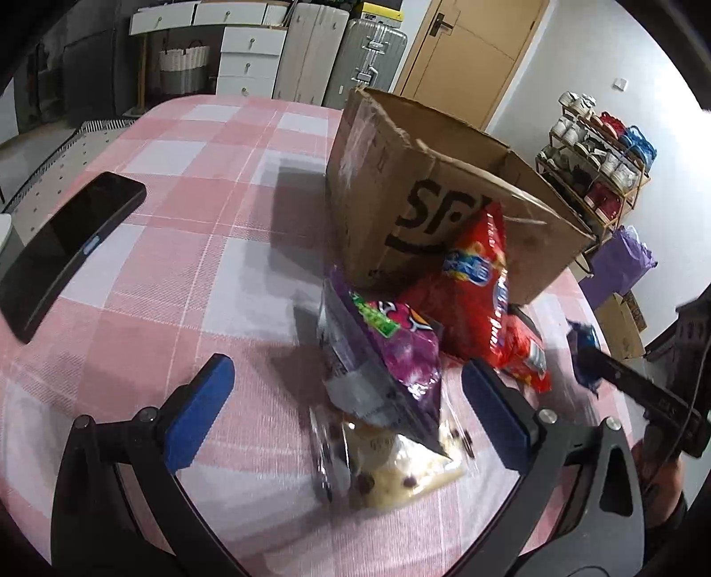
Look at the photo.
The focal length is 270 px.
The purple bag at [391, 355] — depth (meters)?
approx. 0.122 meters
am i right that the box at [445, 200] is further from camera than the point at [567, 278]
no
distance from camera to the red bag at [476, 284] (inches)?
approx. 5.9 inches
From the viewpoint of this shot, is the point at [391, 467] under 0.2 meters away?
yes
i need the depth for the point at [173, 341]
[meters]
approx. 0.150 meters
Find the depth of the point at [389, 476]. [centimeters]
approx. 12.2 centimeters
